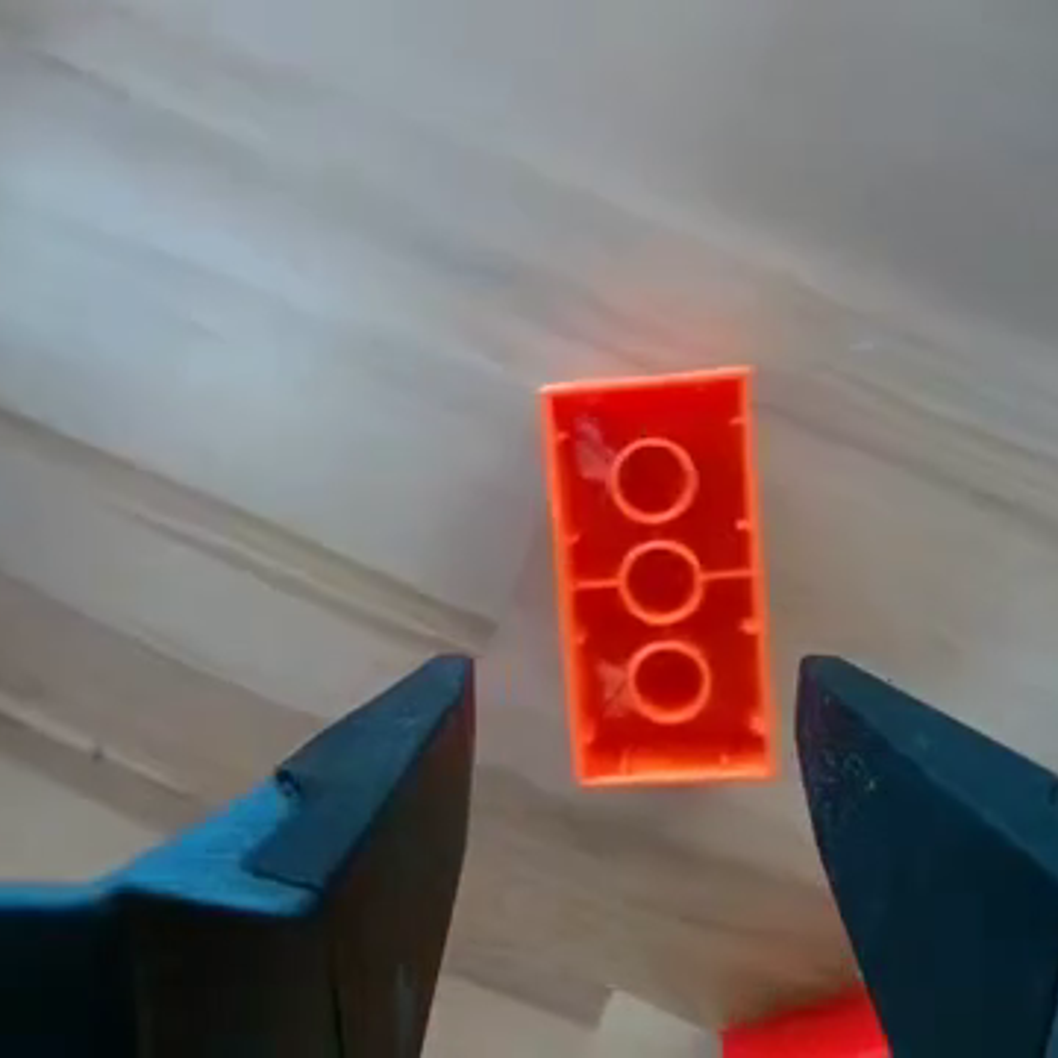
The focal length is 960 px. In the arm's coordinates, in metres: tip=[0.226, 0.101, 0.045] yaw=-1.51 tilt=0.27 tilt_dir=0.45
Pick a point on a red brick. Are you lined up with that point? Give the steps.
Red brick: pixel (656, 571)
Where the gripper would land: (658, 629)
Gap right in the image ≈ 0.000 m
Gap up in the image ≈ 0.009 m
Image right, in the arm's axes = (cos(yaw), sin(yaw)) = (cos(-1.51), sin(-1.51)) = (0.061, -0.998)
Image up, in the arm's axes = (-sin(yaw), cos(yaw)) = (0.998, 0.061)
Move = gap right × image right + gap up × image up = 0.000 × (0.061, -0.998) + 0.009 × (0.998, 0.061) = (0.009, 0.001) m
New position = tip + move = (0.226, 0.101) + (0.009, 0.001) = (0.235, 0.102) m
Distance to move = √(0.009² + 0.001²) = 0.009 m
Lined up (within 0.02 m)? 0.009 < 0.02, so yes
